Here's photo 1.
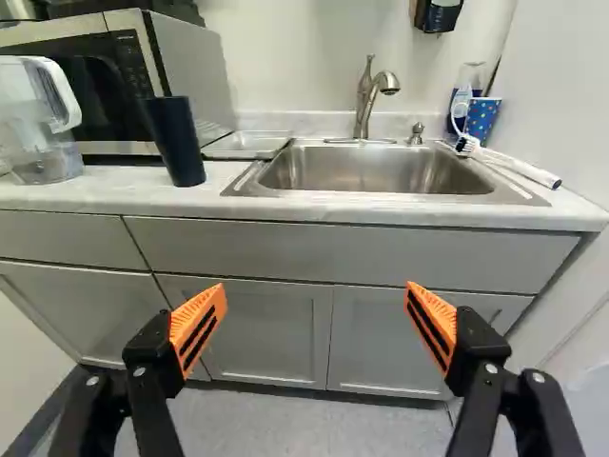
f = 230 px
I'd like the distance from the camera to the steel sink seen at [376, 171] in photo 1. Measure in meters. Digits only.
0.821
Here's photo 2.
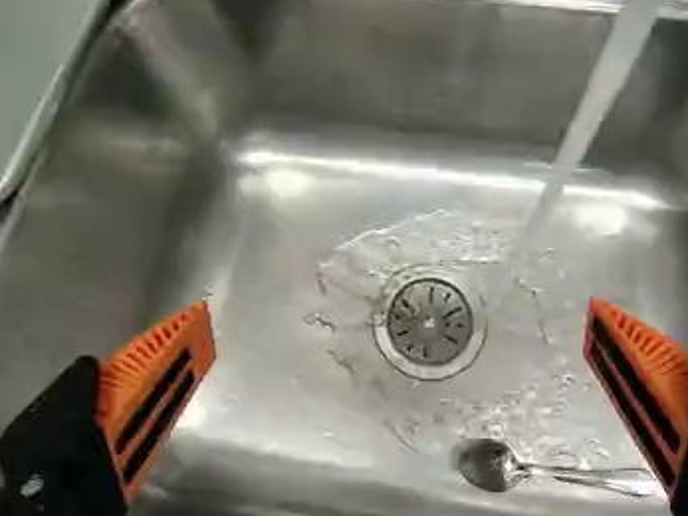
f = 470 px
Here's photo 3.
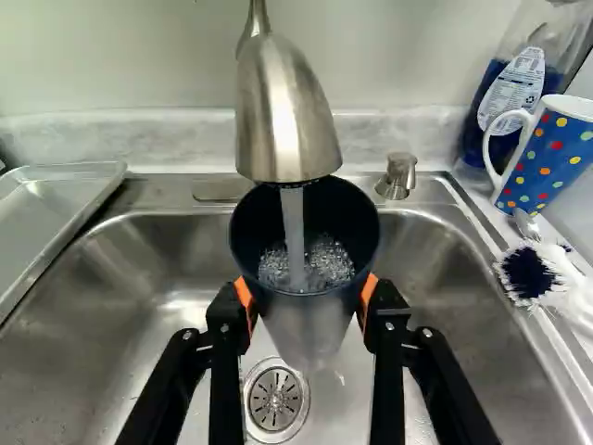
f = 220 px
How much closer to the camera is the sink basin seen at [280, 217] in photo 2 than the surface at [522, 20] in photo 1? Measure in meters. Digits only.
0.087
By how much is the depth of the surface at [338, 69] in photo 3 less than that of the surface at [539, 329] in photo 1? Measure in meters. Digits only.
0.174
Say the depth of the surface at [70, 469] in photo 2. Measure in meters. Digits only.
0.122
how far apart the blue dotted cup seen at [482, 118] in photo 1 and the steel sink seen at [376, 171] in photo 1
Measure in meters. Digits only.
0.349
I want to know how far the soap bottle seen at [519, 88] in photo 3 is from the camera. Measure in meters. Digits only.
0.275
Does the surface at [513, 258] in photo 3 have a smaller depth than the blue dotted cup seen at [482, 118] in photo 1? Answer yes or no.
yes
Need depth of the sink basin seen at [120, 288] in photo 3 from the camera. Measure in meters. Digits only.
0.345
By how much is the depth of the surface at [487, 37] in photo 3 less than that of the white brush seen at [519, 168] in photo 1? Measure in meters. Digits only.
0.239
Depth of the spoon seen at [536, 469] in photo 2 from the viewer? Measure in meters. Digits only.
0.421
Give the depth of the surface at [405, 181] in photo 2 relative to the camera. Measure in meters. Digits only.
0.495
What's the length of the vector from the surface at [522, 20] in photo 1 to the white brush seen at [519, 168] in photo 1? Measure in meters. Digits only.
0.455
